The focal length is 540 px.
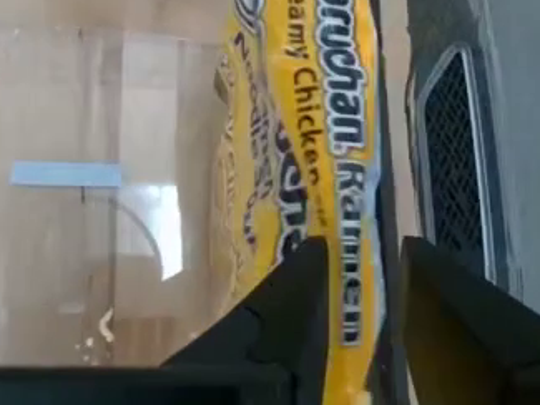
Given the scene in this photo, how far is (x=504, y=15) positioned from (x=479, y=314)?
145.8 cm

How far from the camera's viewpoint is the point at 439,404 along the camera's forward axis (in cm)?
7.4

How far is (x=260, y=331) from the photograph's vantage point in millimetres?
68

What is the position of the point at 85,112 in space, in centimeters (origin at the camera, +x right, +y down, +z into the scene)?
(-7.5, -3.7, 22.4)

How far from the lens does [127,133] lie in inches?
8.94

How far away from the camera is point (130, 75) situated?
0.231 meters

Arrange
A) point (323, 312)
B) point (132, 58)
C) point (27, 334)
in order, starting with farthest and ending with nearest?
point (132, 58)
point (27, 334)
point (323, 312)

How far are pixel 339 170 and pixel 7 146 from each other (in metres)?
0.153

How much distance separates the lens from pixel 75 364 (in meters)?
0.209

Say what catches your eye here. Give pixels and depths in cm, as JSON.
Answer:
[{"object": "yellow Maruchan packet", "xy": [316, 85], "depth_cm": 11.8}]

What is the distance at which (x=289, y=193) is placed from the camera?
0.123m

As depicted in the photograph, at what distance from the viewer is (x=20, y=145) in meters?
0.216

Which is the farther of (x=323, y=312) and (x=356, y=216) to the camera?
(x=356, y=216)

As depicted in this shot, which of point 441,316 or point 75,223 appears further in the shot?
point 75,223

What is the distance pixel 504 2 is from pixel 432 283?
1.471m

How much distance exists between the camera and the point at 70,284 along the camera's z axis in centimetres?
21.2

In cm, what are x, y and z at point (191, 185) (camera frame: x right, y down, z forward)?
(-3.2, -0.8, 23.0)

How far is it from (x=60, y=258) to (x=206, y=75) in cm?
9.7
